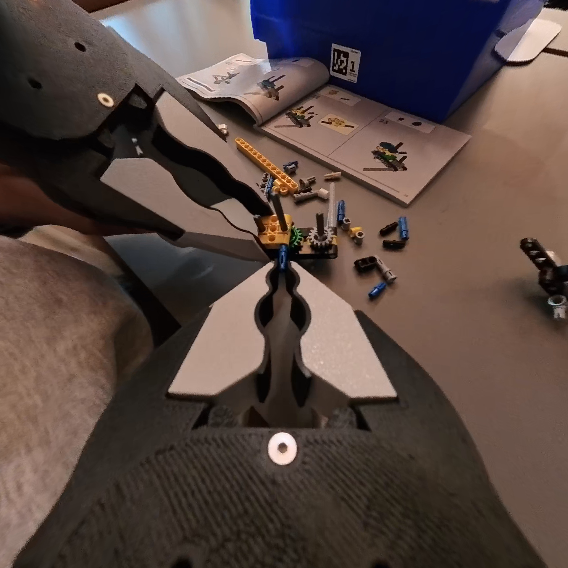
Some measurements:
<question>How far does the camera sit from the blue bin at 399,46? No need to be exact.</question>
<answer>around 24 cm</answer>
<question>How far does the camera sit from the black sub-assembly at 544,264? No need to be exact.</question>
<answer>around 15 cm</answer>
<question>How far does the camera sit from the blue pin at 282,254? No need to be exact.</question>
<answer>around 16 cm</answer>
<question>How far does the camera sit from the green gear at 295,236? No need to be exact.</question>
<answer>around 17 cm</answer>
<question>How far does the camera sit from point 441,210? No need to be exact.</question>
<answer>around 21 cm</answer>
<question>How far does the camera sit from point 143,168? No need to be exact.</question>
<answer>around 12 cm</answer>
